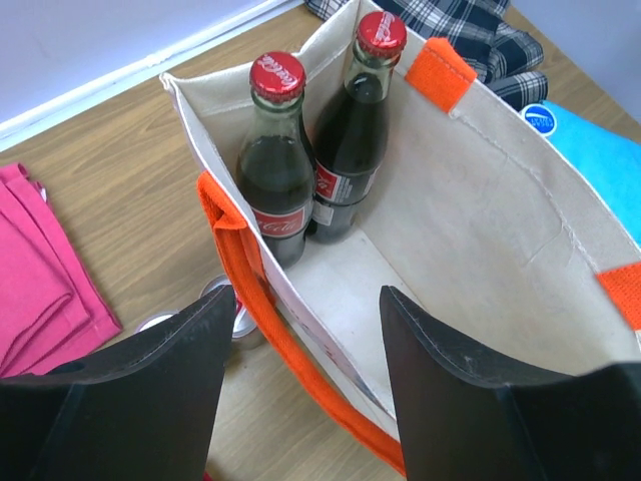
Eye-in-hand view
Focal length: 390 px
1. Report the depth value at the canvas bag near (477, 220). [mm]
I'd say 317 mm.
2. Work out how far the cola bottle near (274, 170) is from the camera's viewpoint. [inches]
Close to 9.9 in.
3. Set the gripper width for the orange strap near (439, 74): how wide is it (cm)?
Around 3.8 cm across.
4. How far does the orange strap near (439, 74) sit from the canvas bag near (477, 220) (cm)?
About 12.4 cm apart.
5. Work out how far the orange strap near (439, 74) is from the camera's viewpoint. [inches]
Estimated at 9.7 in.
